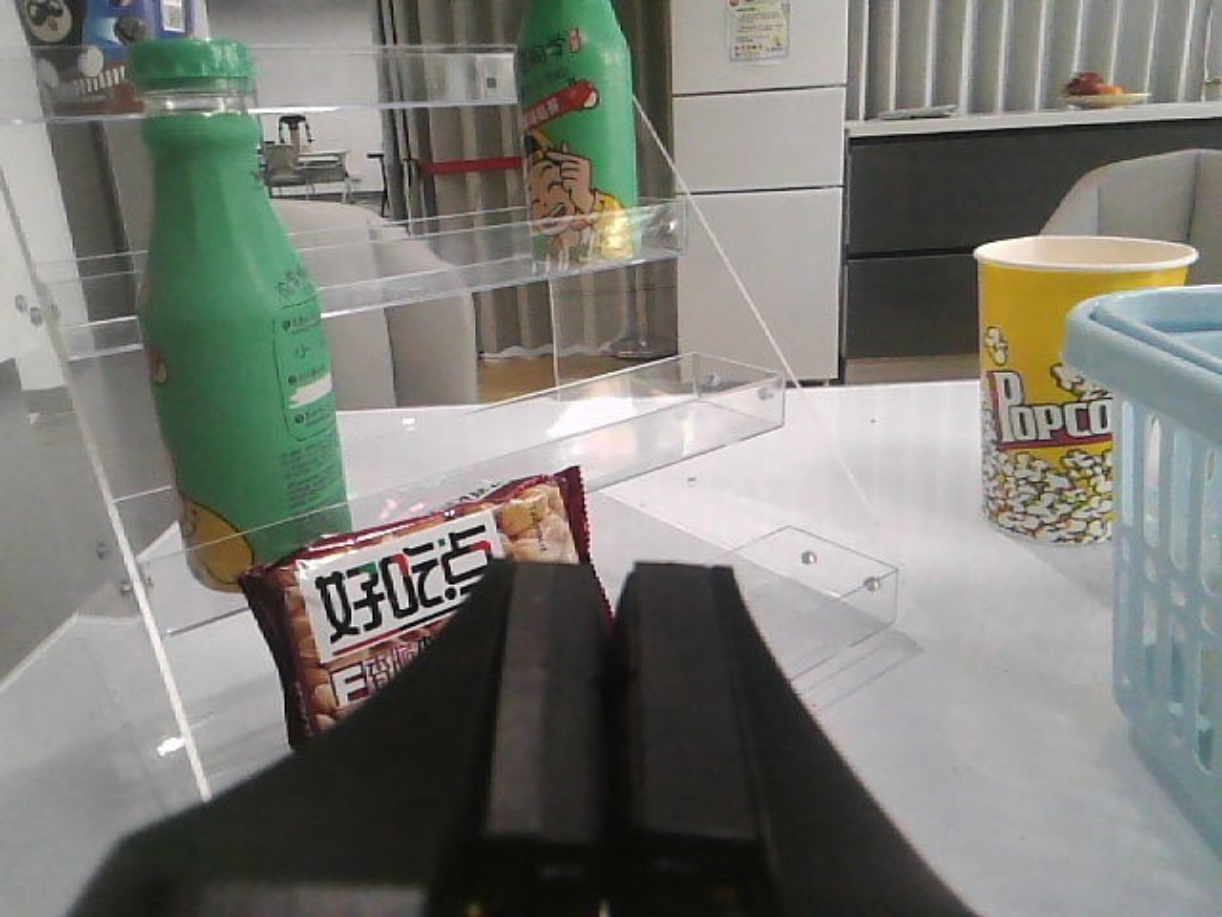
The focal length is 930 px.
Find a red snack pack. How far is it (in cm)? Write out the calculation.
Location: (354, 602)
Opposite edges: (273, 657), (588, 523)
Size in pixels = sqrt((588 - 273)**2 + (657 - 523)**2) = 342 px
Actual size ~ 13.5 cm
Distance = focal length * actual size / size in pixels = 930 * 13.5 / 342 = 36.7 cm
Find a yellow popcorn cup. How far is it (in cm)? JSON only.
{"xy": [1045, 419], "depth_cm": 56.1}
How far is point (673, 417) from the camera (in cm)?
48.6
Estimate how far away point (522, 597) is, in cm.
10.4
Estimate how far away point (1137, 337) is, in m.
0.336
